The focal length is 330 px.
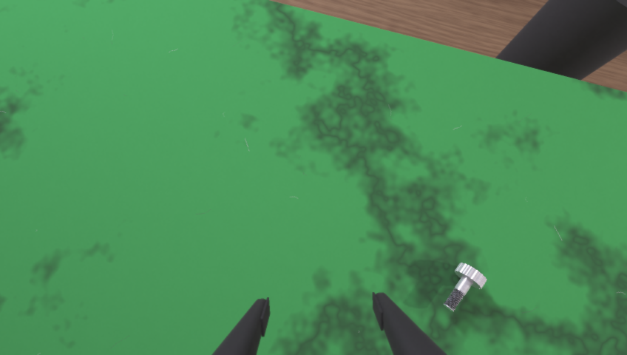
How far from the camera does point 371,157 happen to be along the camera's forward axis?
25.3 cm

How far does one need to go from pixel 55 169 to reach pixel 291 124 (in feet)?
0.600

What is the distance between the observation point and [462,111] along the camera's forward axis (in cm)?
26.4

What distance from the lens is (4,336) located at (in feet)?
0.722

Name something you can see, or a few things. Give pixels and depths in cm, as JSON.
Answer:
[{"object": "bolt", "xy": [464, 284], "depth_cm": 21.9}]

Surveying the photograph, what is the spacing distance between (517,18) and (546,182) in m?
1.074

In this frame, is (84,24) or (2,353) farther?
(84,24)

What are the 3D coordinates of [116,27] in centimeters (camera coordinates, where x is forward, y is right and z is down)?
(27.9, -16.8, -12.8)

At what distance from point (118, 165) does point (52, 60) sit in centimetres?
11.3

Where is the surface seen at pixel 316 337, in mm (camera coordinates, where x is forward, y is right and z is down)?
(222, 2, 109)

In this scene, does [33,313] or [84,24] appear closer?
[33,313]

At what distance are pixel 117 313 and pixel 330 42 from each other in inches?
10.30

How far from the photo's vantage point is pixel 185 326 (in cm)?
22.3

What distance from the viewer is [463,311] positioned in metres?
0.227

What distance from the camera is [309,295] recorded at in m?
0.229

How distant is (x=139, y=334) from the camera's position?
0.221 m

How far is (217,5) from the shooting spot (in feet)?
0.936
